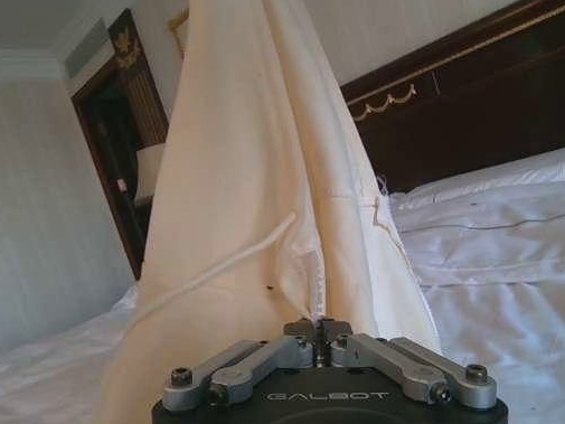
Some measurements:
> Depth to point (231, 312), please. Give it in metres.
0.24
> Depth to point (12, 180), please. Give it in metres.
3.36
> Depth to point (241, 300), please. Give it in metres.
0.24
